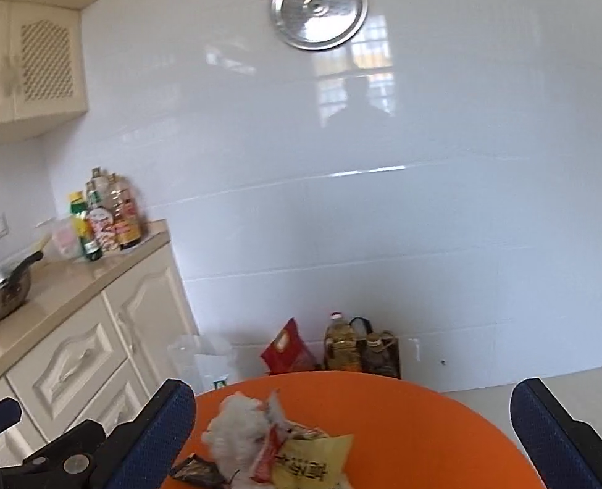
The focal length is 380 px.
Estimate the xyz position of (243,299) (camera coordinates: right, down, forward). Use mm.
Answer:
(-214, 201, 1389)

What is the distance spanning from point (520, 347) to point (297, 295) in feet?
2.88

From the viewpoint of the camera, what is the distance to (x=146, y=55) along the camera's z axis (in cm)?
115.6

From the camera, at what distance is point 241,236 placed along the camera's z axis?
4.295 feet

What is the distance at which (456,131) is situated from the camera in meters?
1.06

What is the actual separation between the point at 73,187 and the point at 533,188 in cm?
172.3

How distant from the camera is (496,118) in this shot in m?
1.02

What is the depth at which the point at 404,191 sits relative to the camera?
3.789 ft

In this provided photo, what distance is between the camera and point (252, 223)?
1284 mm

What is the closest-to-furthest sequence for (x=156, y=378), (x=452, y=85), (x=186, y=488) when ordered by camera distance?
(x=186, y=488), (x=452, y=85), (x=156, y=378)

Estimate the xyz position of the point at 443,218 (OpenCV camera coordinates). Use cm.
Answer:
(44.9, -8.8, 115.6)

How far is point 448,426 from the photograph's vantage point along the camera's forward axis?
0.40 m

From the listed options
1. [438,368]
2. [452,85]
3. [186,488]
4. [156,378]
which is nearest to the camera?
[186,488]

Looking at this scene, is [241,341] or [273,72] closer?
[273,72]

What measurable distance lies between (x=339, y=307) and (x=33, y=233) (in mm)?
1266

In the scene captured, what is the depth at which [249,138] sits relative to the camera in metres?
1.19

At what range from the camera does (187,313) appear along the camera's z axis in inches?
55.90

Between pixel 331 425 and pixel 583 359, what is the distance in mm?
1377

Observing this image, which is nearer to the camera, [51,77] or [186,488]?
[186,488]

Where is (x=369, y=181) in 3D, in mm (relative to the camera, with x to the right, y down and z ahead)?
(210, -197, 1166)

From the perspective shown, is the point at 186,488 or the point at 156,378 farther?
the point at 156,378

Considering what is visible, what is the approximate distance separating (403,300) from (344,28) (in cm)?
92.1

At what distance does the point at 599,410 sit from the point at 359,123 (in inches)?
54.25
